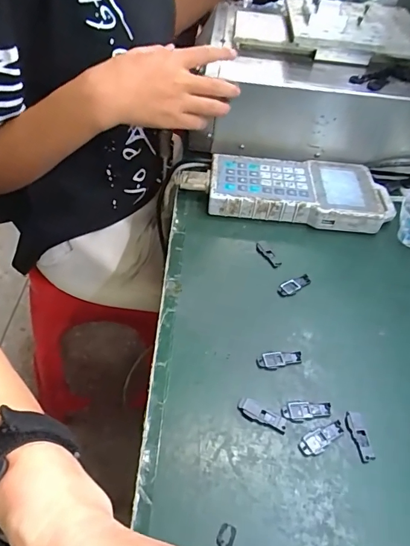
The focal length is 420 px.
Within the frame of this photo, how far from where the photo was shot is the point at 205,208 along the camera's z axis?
49.9 centimetres

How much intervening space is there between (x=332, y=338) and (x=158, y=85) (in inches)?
12.02

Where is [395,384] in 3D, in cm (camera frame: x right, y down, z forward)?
(16.6, 9.7, 36.3)

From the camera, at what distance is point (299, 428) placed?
32.6cm

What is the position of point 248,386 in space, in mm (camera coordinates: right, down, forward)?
(36, 94, 346)

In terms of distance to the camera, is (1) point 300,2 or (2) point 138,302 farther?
(2) point 138,302

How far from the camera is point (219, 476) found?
30.0cm

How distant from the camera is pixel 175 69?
436 millimetres

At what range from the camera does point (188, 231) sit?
0.473 metres

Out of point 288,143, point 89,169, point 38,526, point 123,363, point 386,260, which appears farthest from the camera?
point 123,363

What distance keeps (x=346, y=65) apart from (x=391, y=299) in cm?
32.0

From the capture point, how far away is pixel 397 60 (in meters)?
0.532

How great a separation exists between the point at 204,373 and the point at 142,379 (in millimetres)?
572

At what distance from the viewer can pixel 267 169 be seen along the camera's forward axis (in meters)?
0.517

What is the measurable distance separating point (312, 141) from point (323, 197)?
0.092 m

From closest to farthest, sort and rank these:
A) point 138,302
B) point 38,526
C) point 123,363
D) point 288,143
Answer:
point 38,526 → point 288,143 → point 138,302 → point 123,363

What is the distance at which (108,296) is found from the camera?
0.708 meters

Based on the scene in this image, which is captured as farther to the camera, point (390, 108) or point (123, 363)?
point (123, 363)

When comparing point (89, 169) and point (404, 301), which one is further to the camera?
point (89, 169)

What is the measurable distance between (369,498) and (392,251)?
285 millimetres

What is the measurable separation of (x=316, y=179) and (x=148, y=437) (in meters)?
0.355

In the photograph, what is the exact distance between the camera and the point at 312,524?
28.3 centimetres

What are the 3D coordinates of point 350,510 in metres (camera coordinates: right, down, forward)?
(0.101, 0.166, 0.292)
